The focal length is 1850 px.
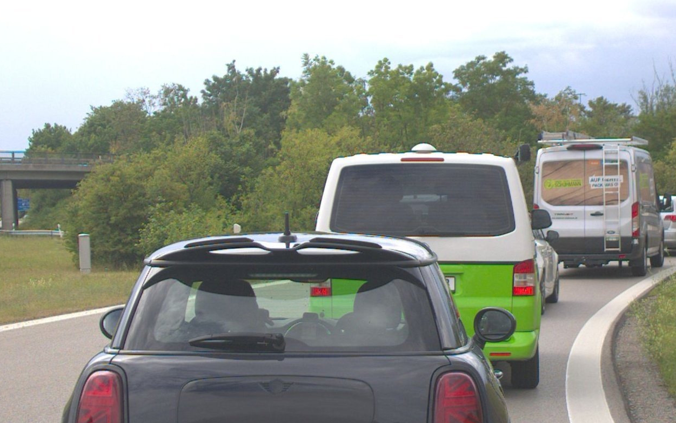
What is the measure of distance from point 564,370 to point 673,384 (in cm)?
120

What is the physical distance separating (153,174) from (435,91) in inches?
657

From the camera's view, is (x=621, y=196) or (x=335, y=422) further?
(x=621, y=196)

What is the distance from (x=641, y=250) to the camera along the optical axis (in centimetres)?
3355

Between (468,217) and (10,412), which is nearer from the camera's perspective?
(10,412)

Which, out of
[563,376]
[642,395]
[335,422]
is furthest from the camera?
[563,376]

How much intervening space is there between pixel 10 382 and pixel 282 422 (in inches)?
389

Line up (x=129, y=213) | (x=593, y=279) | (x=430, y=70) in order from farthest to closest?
(x=430, y=70) > (x=129, y=213) > (x=593, y=279)

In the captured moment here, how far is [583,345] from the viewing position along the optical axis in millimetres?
19466

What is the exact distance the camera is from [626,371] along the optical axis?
16878 mm

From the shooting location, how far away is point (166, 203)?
206 ft

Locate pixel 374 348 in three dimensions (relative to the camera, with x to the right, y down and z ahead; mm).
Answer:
(128, 481, 6532)

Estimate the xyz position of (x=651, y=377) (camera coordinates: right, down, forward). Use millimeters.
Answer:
(2851, 1502, 16833)

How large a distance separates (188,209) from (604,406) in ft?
151

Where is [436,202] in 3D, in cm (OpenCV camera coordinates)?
(76, -7, 1433)

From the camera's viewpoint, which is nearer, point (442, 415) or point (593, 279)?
point (442, 415)

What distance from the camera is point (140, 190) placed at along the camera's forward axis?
208ft

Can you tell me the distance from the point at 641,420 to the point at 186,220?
150 feet

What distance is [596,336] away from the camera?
825 inches

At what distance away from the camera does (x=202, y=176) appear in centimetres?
7092

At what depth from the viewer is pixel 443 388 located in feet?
21.3

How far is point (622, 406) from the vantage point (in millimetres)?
14002

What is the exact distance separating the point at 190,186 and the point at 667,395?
4982 centimetres
